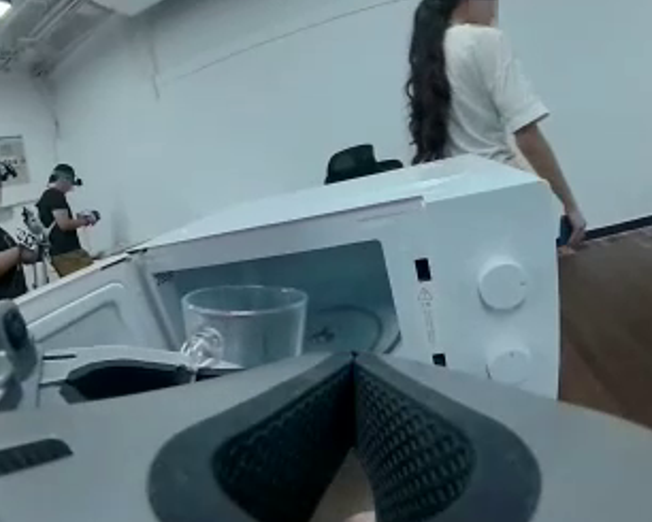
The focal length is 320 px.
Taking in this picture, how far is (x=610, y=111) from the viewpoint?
1657 mm

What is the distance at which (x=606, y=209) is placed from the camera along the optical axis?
1.92m

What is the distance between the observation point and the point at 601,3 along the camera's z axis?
4.511ft

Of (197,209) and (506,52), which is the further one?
(197,209)

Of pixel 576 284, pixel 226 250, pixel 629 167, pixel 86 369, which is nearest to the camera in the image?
pixel 86 369

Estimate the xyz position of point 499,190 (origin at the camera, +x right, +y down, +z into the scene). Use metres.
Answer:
(0.125, -0.048, 0.207)

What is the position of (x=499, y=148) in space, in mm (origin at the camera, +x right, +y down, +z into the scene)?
(449, -283, 722)

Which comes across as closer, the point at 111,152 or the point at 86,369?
the point at 86,369

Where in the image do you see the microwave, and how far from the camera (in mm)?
(418,252), 272 mm

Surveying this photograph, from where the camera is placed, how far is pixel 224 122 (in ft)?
8.37

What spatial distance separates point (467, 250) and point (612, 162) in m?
2.64

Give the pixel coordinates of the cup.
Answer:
(243,318)

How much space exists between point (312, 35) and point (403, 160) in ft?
4.03

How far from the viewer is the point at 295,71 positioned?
7.350 ft

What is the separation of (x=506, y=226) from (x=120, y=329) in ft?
1.32

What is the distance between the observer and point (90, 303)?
30.5cm

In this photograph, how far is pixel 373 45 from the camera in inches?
79.11

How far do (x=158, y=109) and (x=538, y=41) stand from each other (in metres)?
3.31

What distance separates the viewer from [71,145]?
3.22m
